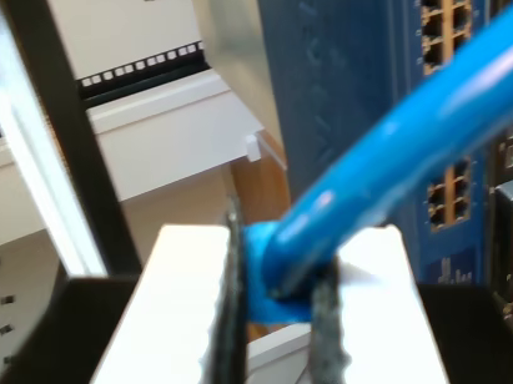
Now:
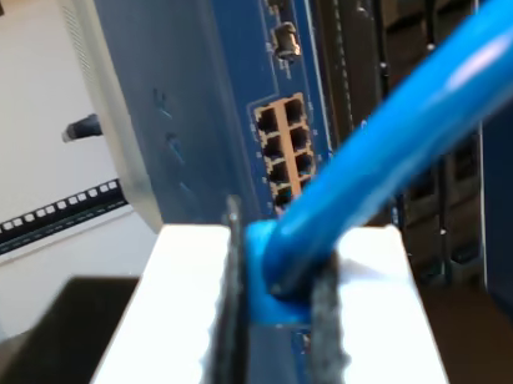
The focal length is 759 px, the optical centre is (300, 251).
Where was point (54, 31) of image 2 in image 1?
out of view
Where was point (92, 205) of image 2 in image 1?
[171, 68]
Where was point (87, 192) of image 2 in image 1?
[166, 54]
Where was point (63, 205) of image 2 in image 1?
[141, 65]
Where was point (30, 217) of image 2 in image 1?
[109, 75]
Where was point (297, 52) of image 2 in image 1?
out of view
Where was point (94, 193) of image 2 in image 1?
[172, 56]
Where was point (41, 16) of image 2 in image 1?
out of view
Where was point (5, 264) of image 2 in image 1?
hidden
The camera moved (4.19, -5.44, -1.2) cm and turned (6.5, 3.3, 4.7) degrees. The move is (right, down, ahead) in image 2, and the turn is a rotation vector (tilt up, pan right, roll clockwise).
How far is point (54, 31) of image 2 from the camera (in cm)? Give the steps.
Match in image 1: out of view, so can't triangulate
Estimated depth ≈ 371.3 cm
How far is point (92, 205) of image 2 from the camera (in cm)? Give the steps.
Match in image 1: (171, 68)
Lens distortion: small
With the camera's turn undone = (171, 68) rotated by (-6.5, -3.3, -4.7) degrees = (118, 168)
Shift in y = 168 − 205 = -37 px
Pixels from centre = 168 − 251 = -83 px
Depth = (focal length × move down − pixels from centre × move ahead) ÷ shift = (759 × (-5.44) − (-83) × (-1.2)) ÷ (-37) = (-4128.96 − 99.6) ÷ (-37) = -4228.56 ÷ (-37) = 114.3 cm
